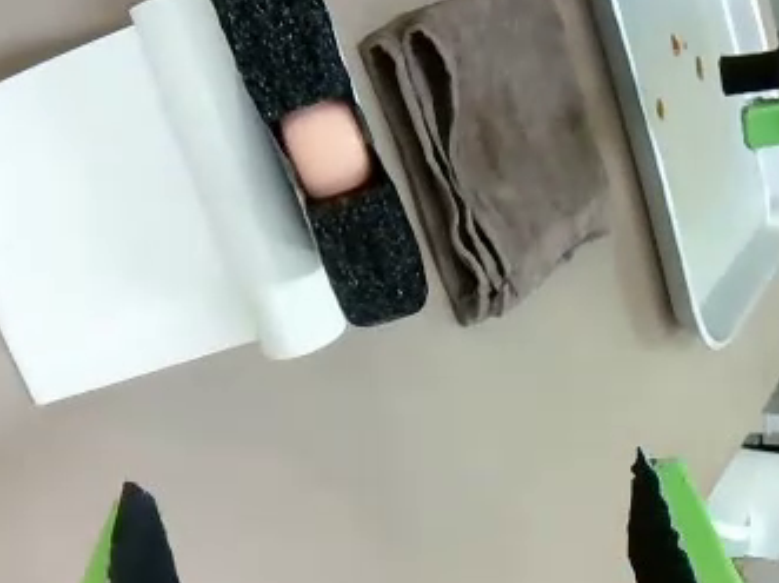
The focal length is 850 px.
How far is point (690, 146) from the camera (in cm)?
66.7
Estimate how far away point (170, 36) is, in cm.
21.4
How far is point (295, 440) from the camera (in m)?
0.35
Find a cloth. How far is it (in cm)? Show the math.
Position in the image: (471, 78)
Edge pixels: (448, 1), (545, 276)
Size in the image = √((545 − 448)² + (276 − 1)²) = 292 px
Actual size ≈ 16.0 cm
Depth = focal length × actual size ÷ size in the image = 850 × 16.0 ÷ 292 = 46.6 cm
